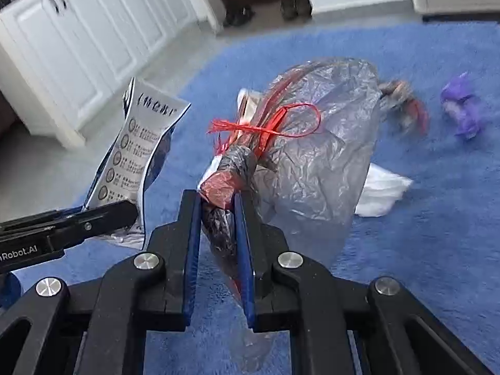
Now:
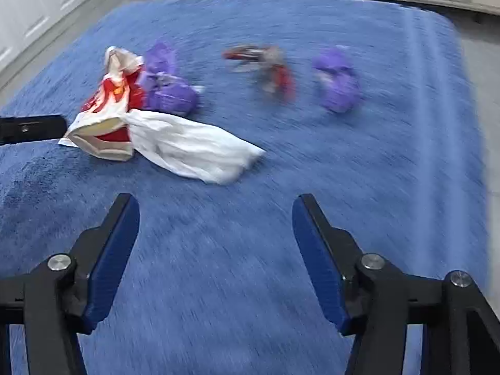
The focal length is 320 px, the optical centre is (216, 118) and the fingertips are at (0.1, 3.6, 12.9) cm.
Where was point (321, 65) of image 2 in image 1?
[449, 95]
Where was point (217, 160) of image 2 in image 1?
[373, 195]
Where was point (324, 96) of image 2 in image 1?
[456, 125]
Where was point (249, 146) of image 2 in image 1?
[402, 179]
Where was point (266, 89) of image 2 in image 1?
[403, 123]
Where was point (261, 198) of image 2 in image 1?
[414, 227]
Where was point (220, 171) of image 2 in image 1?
[377, 205]
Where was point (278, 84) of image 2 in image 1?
[414, 117]
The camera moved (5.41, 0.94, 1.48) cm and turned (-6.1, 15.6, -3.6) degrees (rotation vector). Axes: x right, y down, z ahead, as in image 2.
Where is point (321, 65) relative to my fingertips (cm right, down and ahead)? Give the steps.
Same point in image 1: (449, 95)
Lens distortion: too large to triangulate
Depth ≈ 27.2 cm
Right of the camera ≈ 9.4 cm
Down from the camera ≈ -4.7 cm
From the fingertips = (right, down, depth) - fingertips = (9.4, -4.7, 27.2) - (0.1, 3.6, 12.9) = (9.3, -8.3, 14.3) cm
Would the fingertips close on that exact spot? no
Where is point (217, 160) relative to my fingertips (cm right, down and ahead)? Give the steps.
Same point in image 1: (373, 195)
Lens distortion: too large to triangulate
Depth ≈ 23.8 cm
Right of the camera = (x - centre x) · depth / focal length = (217 - 216) · 23.8 / 320 = 0.1 cm
Down from the camera = (y - centre y) · depth / focal length = (160 - 118) · 23.8 / 320 = 3.1 cm
From the fingertips = (right, down, depth) - fingertips = (0.1, 3.1, 23.8) - (0.1, 3.6, 12.9) = (0.0, -0.5, 10.9) cm
Would the fingertips close on that exact spot? no
